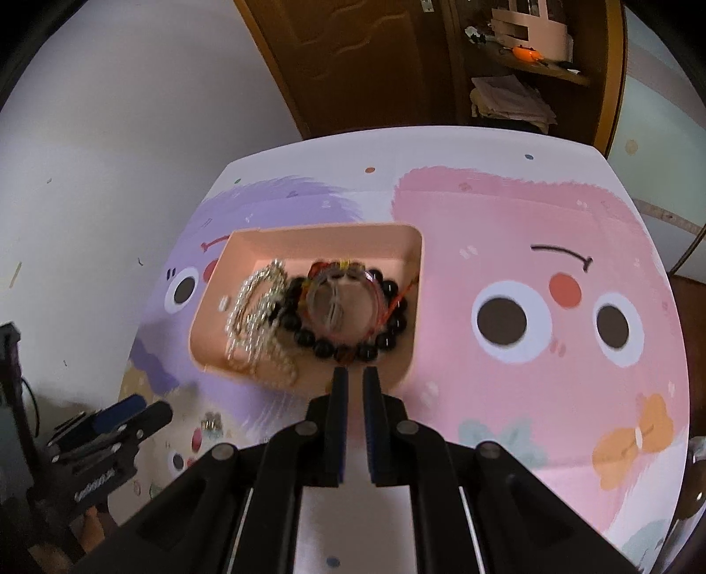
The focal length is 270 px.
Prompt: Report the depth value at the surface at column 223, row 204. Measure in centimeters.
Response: 36.4 centimeters

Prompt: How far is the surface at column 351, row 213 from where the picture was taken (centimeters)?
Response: 27.5 centimeters

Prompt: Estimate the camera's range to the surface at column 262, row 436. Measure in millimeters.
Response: 189 millimeters

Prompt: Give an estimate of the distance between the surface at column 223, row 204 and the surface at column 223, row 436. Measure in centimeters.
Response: 33.0 centimeters

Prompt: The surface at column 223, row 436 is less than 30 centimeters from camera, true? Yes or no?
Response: yes

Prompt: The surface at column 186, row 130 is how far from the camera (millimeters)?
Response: 654 millimeters

